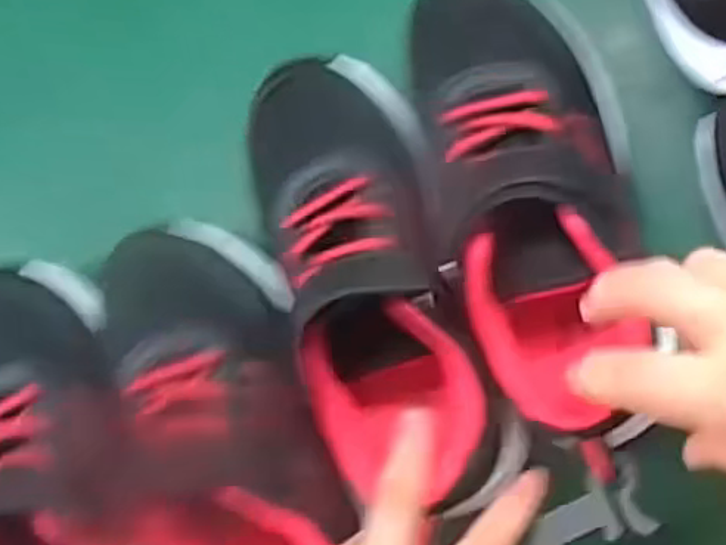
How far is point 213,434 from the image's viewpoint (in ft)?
1.353

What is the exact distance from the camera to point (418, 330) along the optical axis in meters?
0.369

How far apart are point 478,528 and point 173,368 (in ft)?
0.504

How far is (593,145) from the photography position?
37.9cm

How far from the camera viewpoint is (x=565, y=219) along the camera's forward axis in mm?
339

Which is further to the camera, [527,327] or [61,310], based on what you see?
[61,310]

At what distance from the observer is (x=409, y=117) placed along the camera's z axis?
425mm

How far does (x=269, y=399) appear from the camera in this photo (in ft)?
1.355

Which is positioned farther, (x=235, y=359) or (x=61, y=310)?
(x=61, y=310)

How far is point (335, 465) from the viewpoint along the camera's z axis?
15.79 inches

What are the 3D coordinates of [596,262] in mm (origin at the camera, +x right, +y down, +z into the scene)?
(88, -4, 338)

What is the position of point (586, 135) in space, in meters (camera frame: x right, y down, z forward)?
(0.093, -0.058, 0.376)

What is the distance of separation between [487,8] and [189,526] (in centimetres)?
25.3

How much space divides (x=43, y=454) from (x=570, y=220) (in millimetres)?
257

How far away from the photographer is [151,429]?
1.379ft

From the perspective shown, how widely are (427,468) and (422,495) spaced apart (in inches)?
0.43

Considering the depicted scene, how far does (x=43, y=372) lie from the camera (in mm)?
464

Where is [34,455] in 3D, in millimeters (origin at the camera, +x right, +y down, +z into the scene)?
(-135, 80, 449)

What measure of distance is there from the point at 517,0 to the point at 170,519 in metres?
0.263

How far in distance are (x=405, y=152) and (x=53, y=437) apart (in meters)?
0.199
